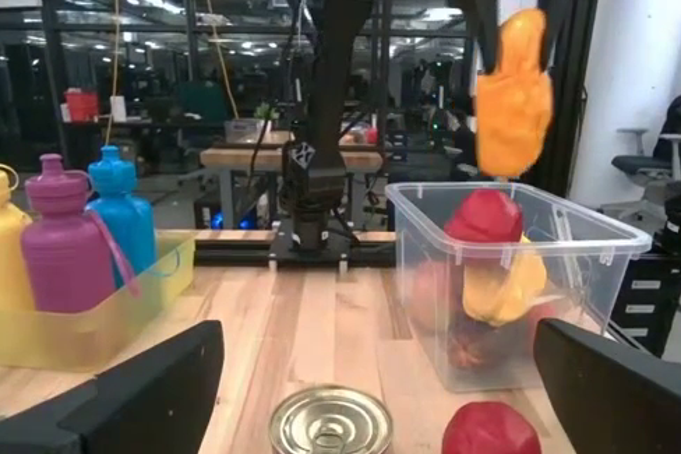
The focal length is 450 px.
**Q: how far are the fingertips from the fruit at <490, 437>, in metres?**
approximately 0.222 m

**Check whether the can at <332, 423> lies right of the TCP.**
nope

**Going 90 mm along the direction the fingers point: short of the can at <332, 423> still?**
yep

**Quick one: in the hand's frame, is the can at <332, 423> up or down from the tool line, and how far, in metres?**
0.162 m down

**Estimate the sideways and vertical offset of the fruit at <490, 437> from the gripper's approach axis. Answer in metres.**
0.082 m right and 0.155 m down

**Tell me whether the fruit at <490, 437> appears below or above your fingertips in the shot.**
below

